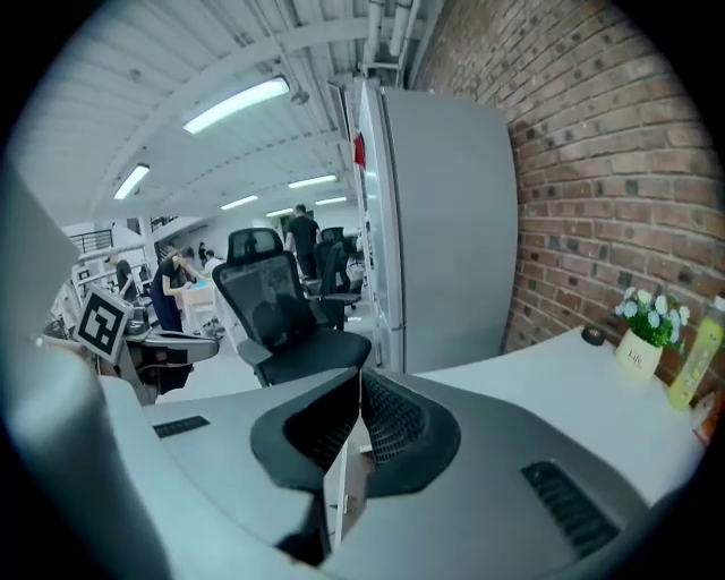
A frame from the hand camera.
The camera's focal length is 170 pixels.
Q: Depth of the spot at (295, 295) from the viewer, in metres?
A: 1.032m
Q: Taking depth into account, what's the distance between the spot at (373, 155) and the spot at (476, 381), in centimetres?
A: 65.5cm
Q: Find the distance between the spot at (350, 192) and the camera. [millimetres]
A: 3804mm
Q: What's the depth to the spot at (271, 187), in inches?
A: 135.9in
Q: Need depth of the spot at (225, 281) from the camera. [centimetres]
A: 74.0cm
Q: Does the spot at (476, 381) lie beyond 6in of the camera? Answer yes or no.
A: yes
